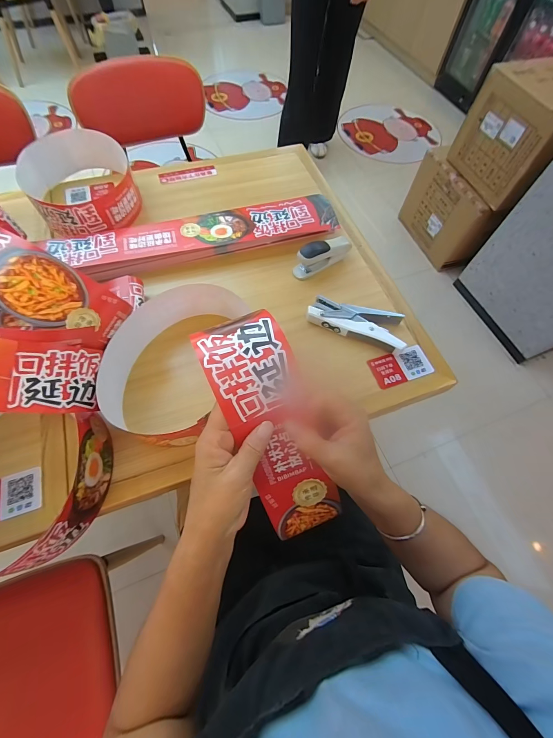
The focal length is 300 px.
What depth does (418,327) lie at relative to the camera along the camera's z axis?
536 mm

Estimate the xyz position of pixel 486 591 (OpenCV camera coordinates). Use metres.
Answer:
(0.209, 0.221, 0.301)

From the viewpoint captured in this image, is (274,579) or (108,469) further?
(274,579)

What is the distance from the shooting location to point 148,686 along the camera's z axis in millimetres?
263

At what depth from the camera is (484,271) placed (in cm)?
133.3

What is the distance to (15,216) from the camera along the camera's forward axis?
0.602 m

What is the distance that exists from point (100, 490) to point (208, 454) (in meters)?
0.225

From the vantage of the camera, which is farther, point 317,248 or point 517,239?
point 517,239

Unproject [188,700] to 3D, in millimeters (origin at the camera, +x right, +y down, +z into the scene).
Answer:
(-83, 310, 283)

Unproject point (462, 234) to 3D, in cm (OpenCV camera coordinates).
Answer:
(82.9, -59.7, 134.7)

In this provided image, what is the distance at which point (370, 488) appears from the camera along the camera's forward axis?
279mm

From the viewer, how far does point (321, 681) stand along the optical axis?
23.7 cm

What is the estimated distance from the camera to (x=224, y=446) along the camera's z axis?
270 millimetres

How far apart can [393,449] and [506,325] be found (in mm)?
756

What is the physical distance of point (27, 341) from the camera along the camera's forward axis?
13.04 inches

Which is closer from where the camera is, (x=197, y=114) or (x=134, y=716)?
(x=134, y=716)

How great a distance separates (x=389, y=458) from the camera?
1.167m

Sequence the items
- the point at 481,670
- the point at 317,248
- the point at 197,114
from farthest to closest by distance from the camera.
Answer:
the point at 197,114
the point at 317,248
the point at 481,670

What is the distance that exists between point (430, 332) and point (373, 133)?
4.532 feet

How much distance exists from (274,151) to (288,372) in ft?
2.301

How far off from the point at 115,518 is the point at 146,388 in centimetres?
88.4

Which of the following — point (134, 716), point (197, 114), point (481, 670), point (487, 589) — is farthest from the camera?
point (197, 114)

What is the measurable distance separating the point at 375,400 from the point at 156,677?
1.337 feet
